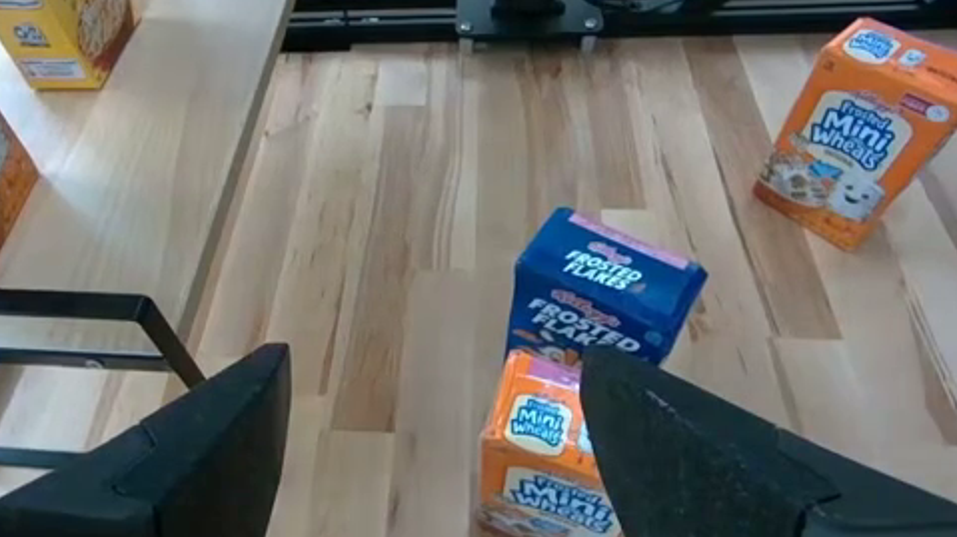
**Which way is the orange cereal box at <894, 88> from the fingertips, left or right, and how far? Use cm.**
For the orange cereal box at <894, 88>: 26.3 centimeters right.

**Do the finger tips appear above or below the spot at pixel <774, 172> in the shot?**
In the shot, the finger tips are below the spot at pixel <774, 172>.

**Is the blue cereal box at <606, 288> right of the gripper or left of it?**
The answer is right.

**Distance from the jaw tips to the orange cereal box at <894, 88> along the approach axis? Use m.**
That'd be 0.261 meters.

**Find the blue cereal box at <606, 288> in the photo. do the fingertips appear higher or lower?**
In the photo, the fingertips appear lower than the blue cereal box at <606, 288>.

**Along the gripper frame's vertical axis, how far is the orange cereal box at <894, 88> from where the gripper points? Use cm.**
The up/down move of the end effector in its own frame that lines it up with the orange cereal box at <894, 88> is 2.6 centimeters up.

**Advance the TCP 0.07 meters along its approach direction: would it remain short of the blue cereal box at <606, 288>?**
yes

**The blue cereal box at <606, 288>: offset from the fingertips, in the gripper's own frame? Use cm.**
Measured from the fingertips in the gripper frame, the blue cereal box at <606, 288> lies 8.4 centimeters right, 5.0 centimeters down and 16.2 centimeters forward.

